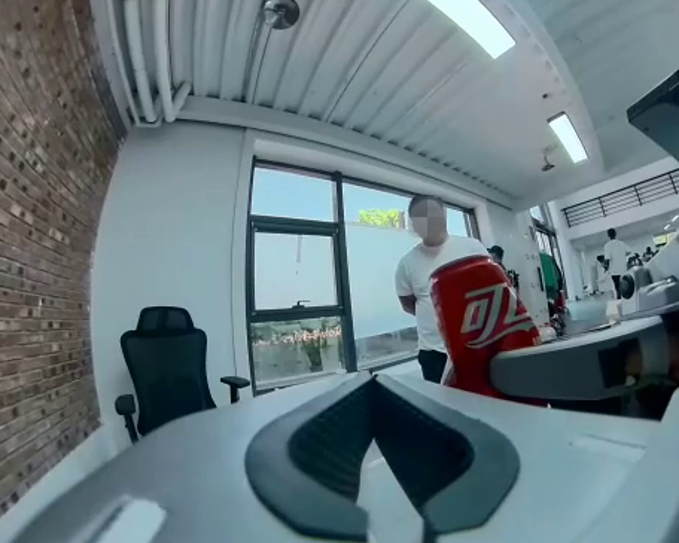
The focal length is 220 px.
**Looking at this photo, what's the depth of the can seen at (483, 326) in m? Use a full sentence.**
The camera is separated from the can seen at (483, 326) by 0.12 m.

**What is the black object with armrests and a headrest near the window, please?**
An office chair.

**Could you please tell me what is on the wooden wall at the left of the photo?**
The wall on the left actually looks like brick rather than wood, and nothing appears to be hanging on it.

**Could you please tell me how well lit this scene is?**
The scene is brightly lit, with daylight from the windows and lights on the ceiling.

